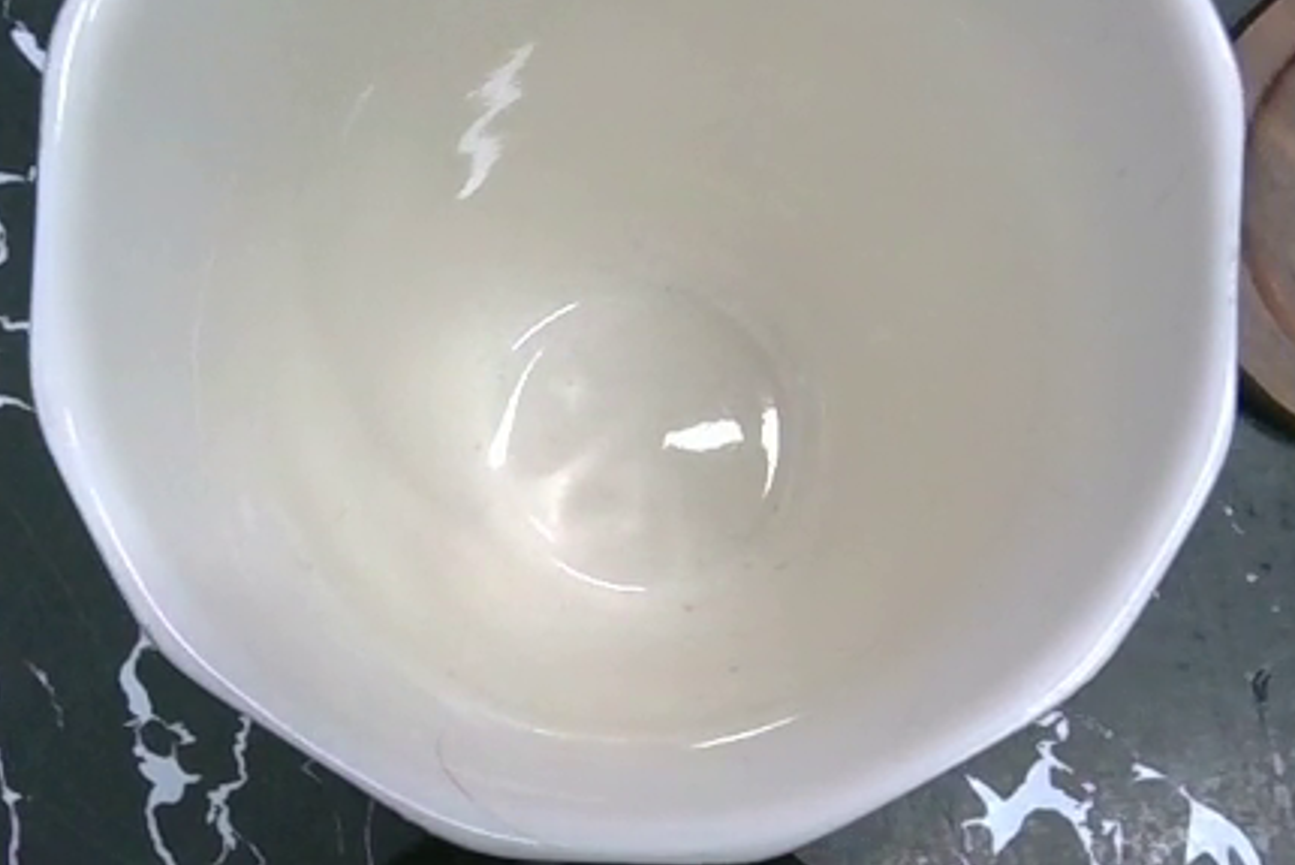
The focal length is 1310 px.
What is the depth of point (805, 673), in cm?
10.6
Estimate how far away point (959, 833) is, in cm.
23.1
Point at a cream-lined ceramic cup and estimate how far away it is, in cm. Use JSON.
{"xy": [639, 330], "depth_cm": 13.3}
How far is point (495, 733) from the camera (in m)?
0.105
